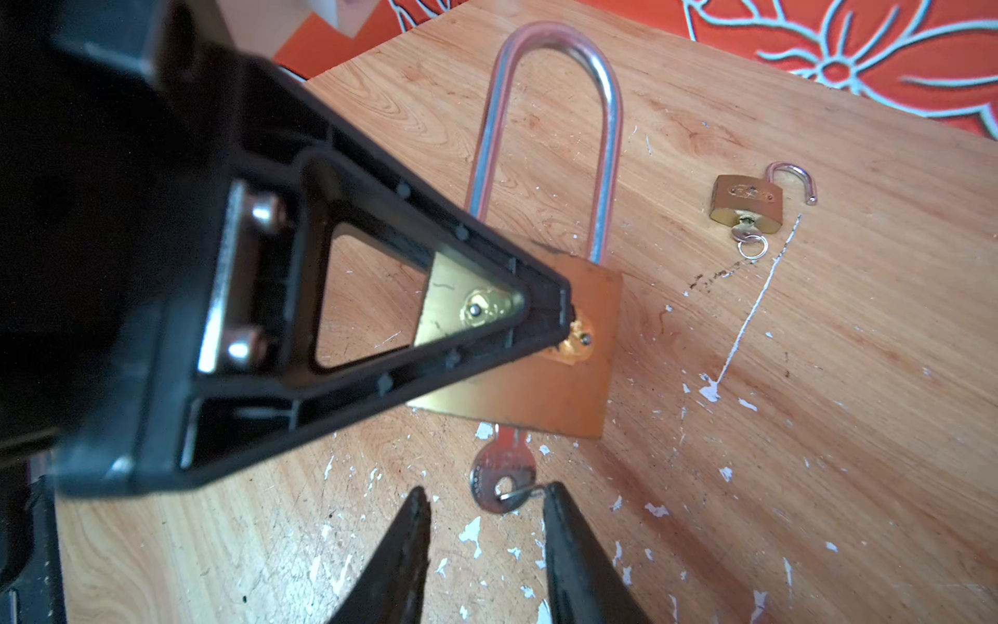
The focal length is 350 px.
Operator: Approach-axis distance from fingertips to the padlock, please.
Robot: 0.5 inches
Operator: I need to line up with the padlock. How far sideways?
Robot: 0.6 inches to the right
Operator: Estimate the straight-line distance from the gripper tips to the key.
Robot: 0.3 inches
